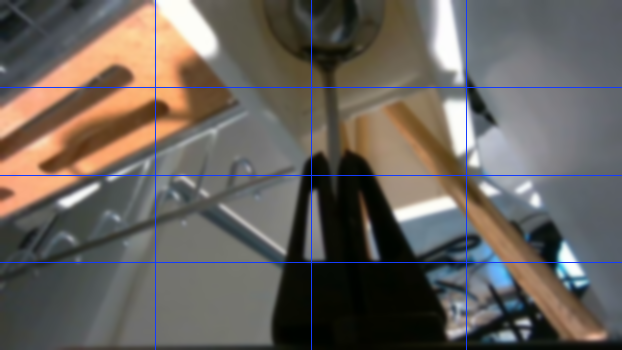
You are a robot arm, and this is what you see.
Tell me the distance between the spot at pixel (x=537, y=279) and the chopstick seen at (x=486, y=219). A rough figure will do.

Close to 0.03 m.

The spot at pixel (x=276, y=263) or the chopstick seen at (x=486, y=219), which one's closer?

The chopstick seen at (x=486, y=219) is closer.

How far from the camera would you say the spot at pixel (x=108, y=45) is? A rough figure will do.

Roughly 0.11 m from the viewpoint.

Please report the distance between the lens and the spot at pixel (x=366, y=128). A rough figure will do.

Somewhere near 0.22 m.

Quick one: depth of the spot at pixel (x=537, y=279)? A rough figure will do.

It's about 0.12 m away.

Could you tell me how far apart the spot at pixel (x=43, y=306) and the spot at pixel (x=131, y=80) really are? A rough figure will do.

About 0.32 m, straight-line.

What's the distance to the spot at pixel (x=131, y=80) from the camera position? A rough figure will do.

0.13 m.

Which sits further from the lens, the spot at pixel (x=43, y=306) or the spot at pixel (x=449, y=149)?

The spot at pixel (x=43, y=306) is further.

